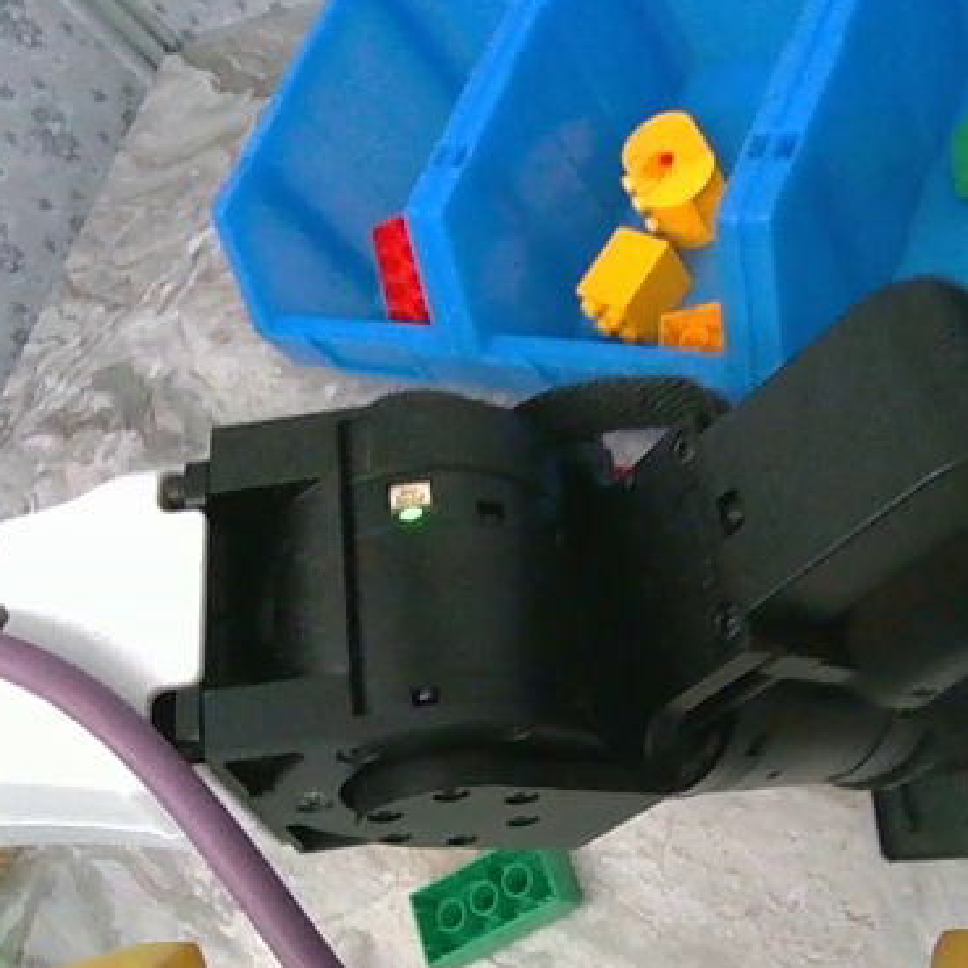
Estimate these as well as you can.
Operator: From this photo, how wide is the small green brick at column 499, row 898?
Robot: 3.6cm
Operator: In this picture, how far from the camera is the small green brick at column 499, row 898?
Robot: 40.2cm
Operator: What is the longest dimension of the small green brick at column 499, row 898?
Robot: 7.0cm
